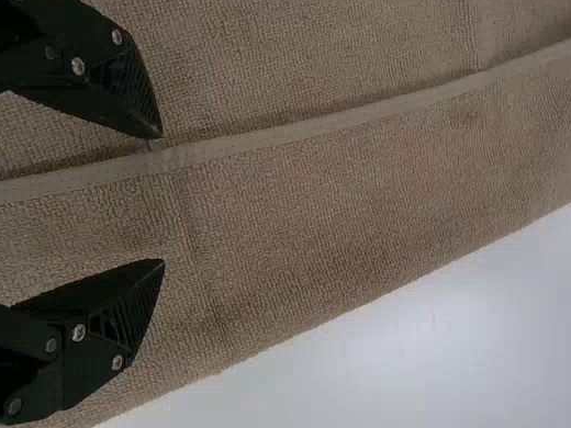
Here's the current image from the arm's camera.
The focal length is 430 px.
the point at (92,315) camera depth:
13.6 cm.
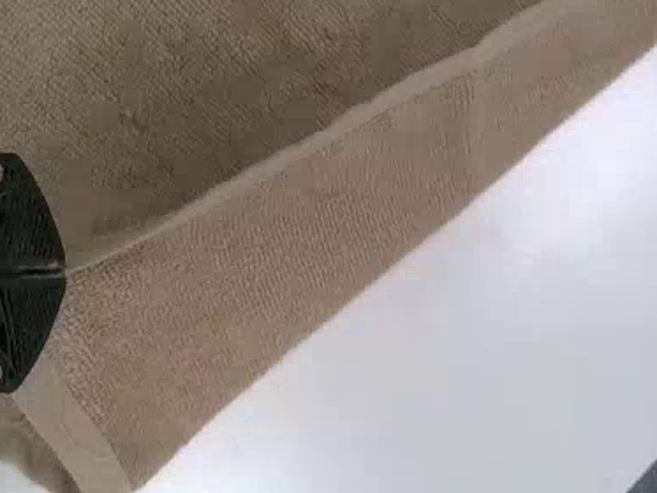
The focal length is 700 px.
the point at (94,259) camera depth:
26.0 cm.
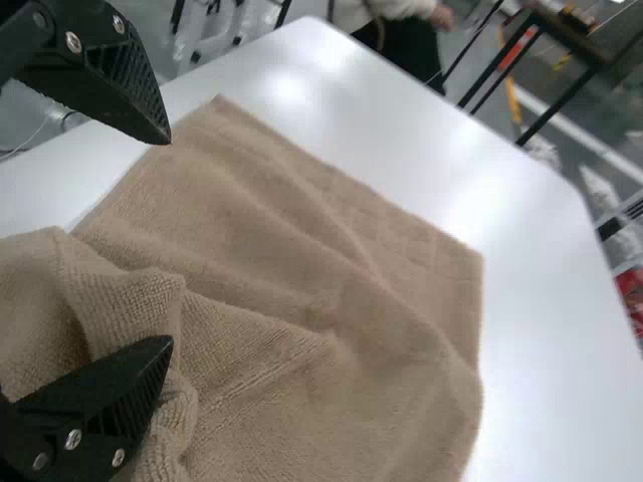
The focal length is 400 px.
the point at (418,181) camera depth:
48.1 cm.
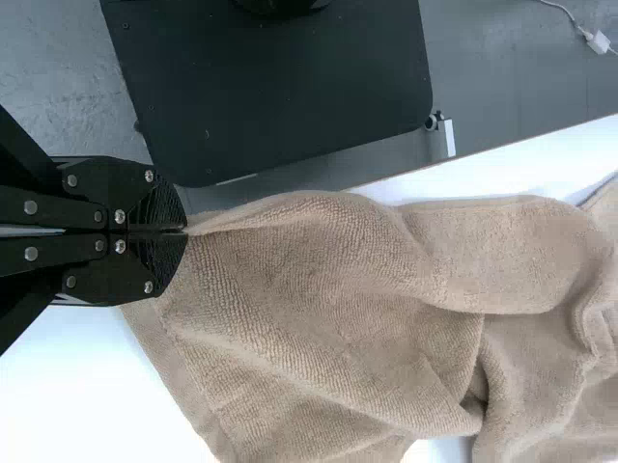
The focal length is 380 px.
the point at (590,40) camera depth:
148.1 cm.
